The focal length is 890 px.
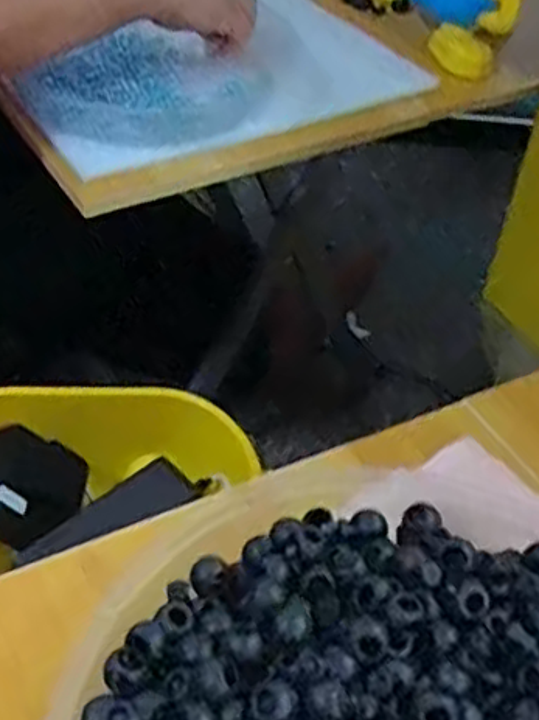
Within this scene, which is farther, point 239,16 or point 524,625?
point 239,16

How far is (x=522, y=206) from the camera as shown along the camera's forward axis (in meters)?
0.808

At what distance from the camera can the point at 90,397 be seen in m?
0.657

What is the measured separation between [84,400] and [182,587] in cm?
33.1

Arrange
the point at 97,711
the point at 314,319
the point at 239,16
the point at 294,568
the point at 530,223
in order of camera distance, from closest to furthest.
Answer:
the point at 97,711 < the point at 294,568 < the point at 239,16 < the point at 530,223 < the point at 314,319

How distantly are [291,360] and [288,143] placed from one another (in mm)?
583

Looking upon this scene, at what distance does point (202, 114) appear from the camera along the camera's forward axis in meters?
0.644

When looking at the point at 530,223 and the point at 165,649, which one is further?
the point at 530,223

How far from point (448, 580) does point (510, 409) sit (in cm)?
17.3

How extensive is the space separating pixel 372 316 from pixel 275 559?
958mm

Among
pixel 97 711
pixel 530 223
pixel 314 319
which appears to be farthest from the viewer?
pixel 314 319

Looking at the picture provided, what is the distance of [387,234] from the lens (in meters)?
1.292

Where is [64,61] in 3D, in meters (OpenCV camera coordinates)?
(-0.148, -0.215, 0.627)

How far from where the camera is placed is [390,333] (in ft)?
4.351

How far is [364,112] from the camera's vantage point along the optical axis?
2.239 feet

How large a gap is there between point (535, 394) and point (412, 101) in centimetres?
32.0

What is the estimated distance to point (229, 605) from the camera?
1.113 ft

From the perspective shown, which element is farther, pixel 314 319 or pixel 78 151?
pixel 314 319

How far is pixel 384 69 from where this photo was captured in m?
0.707

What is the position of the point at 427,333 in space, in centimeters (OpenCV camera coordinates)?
(24.2, -4.1, 137.5)

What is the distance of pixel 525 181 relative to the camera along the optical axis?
0.798 metres

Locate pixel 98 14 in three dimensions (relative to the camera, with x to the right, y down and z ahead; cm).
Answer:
(-12.1, -24.4, 61.5)

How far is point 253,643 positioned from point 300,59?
49.3 cm
